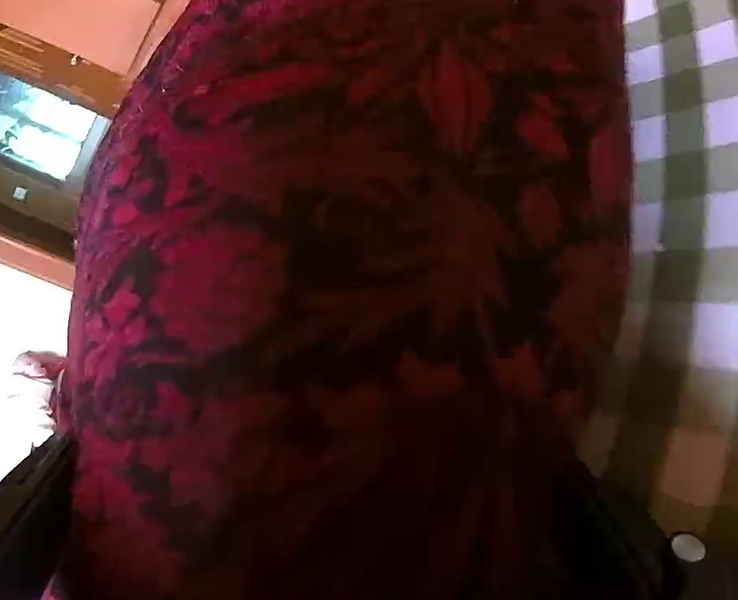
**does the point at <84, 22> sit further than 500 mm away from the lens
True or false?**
True.

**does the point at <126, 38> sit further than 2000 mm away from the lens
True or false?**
False.

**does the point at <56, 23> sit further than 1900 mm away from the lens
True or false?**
False.

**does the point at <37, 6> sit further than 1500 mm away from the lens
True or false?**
False.

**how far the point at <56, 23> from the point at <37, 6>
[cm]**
The distance is about 6.4 cm.

